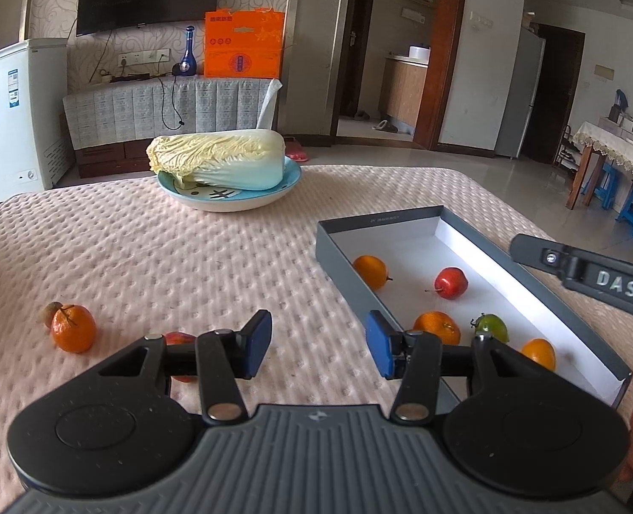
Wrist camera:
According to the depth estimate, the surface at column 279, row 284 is twenty-nine centimetres from the camera.
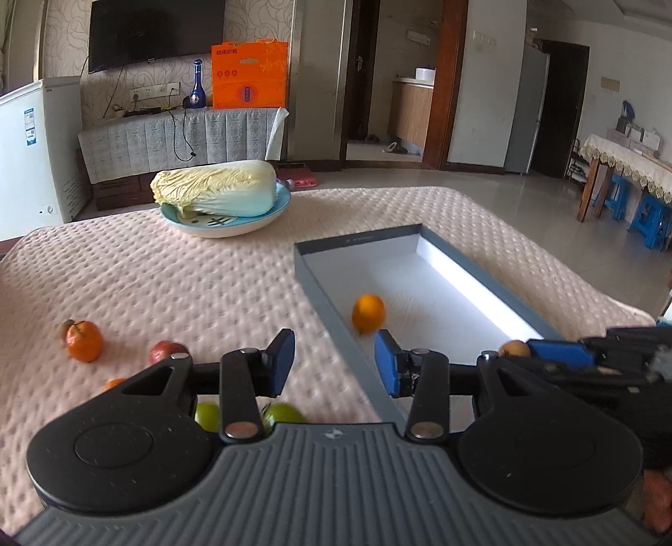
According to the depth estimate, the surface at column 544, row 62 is two hundred thirty-one centimetres from the camera.
